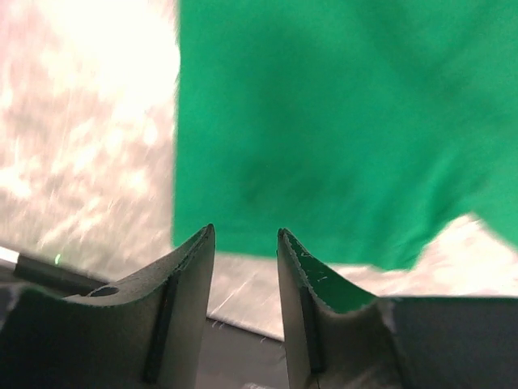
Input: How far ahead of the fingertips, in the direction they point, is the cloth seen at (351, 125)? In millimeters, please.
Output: 54
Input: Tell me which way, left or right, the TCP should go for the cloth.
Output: right
